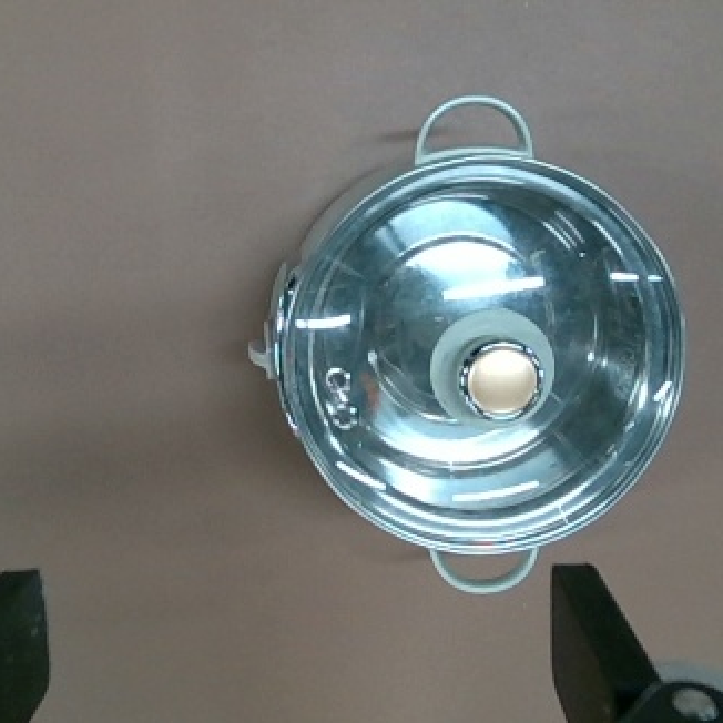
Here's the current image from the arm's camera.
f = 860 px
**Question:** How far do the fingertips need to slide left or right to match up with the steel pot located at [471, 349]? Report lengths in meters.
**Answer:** right: 0.076

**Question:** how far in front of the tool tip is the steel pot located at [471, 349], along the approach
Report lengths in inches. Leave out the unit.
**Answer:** 11.9

